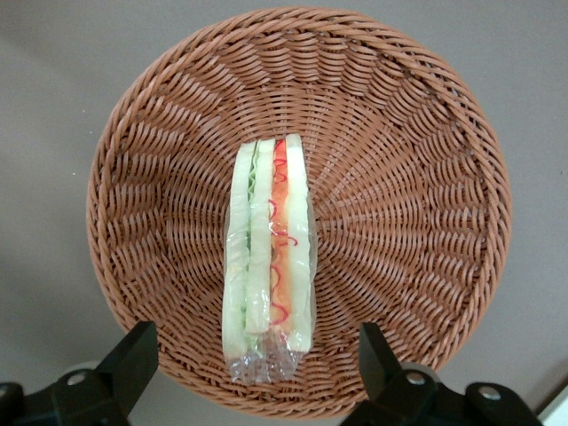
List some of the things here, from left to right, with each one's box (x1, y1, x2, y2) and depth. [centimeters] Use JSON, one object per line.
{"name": "brown wicker basket", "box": [87, 8, 511, 418], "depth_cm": 26.6}
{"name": "wrapped sandwich", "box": [222, 135, 317, 383], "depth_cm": 17.8}

